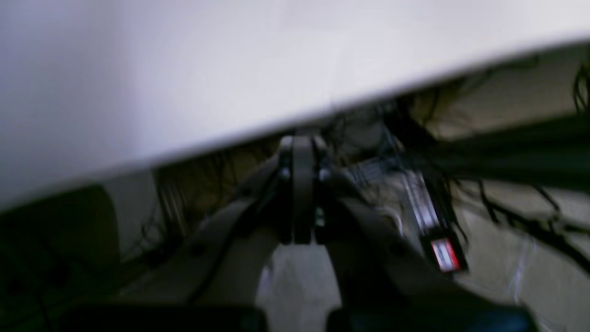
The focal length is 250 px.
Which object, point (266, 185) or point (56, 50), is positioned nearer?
point (266, 185)

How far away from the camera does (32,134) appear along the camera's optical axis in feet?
0.586

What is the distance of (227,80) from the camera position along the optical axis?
152mm

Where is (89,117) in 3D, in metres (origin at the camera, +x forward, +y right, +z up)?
(0.171, -0.145, 0.035)

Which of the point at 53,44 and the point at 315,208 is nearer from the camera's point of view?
the point at 315,208

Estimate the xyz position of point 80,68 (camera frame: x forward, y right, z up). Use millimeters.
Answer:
(170, -151, 69)

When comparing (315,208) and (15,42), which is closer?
(315,208)

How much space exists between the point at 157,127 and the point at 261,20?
9.4cm

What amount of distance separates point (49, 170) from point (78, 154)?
28 mm

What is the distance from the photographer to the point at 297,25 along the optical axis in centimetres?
14.3

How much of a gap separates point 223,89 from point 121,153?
85mm

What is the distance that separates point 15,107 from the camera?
0.180 m

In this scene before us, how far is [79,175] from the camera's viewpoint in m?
0.176

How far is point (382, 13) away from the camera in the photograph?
0.449ft

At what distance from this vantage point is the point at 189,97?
157mm

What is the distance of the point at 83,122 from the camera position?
0.172 metres

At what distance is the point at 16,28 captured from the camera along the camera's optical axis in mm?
177

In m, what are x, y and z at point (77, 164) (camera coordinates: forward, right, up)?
(0.175, -0.157, 0.003)

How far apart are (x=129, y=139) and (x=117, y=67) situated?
0.048 m

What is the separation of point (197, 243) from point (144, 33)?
0.527 feet

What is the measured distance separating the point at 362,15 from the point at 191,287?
0.151 metres
